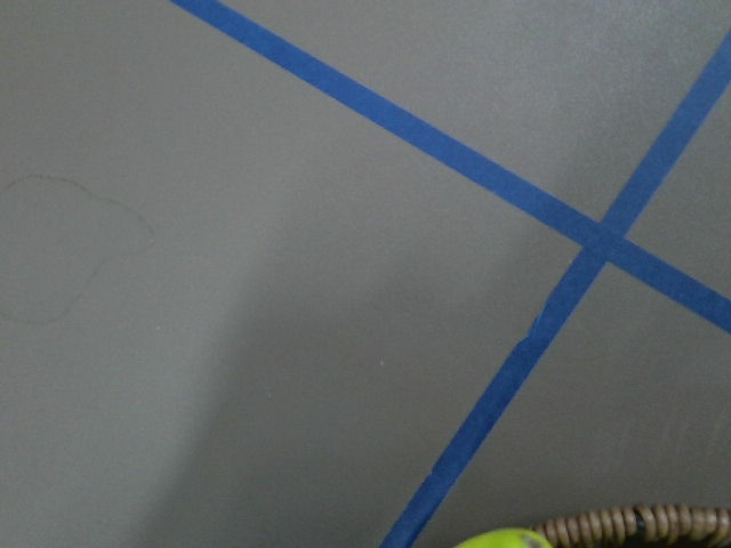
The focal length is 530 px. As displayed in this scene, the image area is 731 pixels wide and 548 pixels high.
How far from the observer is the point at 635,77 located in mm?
191

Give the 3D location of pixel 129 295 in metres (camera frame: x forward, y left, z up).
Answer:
(0.229, 0.103, -0.010)

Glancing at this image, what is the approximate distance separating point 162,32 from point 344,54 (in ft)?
0.266

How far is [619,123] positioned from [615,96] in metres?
0.010

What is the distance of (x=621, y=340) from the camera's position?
0.635 feet

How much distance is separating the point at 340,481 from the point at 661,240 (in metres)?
0.153

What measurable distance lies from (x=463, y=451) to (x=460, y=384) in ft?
0.086

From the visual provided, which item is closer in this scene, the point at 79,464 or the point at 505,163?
the point at 505,163

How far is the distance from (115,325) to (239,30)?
13.7 cm

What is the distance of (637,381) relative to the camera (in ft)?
0.632

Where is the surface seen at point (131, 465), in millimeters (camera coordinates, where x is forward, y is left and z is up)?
(230, 102, -84)

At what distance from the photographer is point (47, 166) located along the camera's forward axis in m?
0.235

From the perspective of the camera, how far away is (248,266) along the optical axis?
219mm

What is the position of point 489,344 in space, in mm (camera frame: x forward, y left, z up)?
(202, -47, -28)

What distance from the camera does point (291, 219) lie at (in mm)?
215

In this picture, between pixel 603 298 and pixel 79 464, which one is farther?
pixel 79 464

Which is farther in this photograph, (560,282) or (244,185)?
(244,185)

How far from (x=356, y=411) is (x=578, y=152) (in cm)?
13.1

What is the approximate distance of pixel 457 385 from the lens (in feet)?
0.671

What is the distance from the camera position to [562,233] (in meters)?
0.197

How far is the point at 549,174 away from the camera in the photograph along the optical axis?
0.197 m
